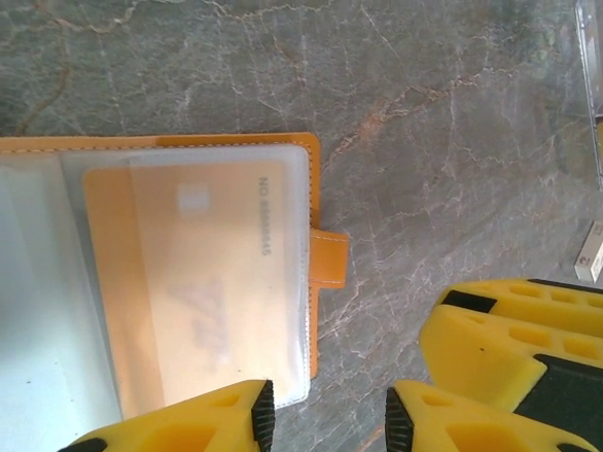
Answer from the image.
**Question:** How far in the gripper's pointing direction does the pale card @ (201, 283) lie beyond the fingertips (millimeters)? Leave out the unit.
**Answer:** 39

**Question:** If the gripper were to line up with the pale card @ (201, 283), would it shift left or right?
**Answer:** left

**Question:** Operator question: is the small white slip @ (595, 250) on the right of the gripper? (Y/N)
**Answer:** Y

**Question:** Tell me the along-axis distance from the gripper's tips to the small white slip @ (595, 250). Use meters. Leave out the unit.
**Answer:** 0.289

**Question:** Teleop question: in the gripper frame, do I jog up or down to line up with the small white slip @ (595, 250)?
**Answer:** down

